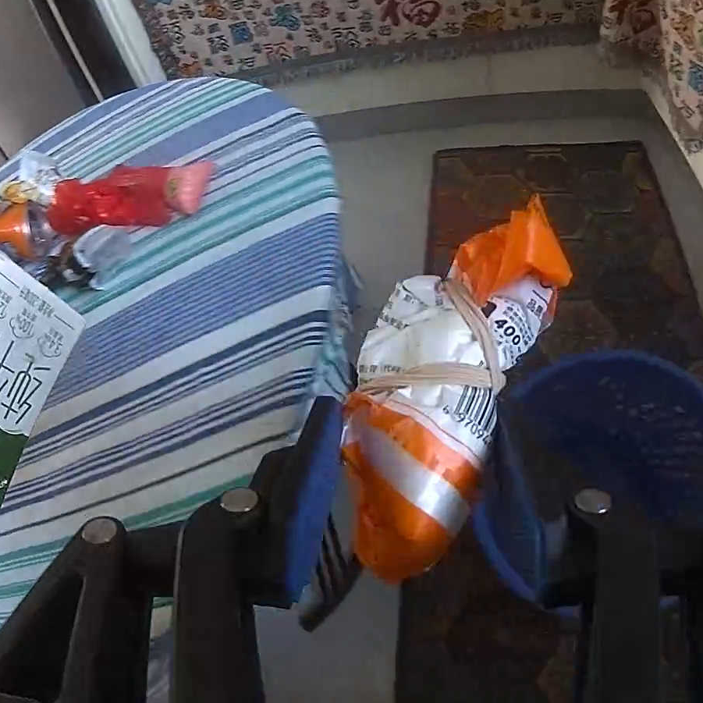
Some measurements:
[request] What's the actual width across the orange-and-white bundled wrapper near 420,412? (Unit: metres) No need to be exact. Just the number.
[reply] 0.03
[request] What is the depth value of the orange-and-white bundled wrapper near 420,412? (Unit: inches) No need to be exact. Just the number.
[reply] 4
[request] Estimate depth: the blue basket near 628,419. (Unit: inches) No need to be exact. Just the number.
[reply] 19
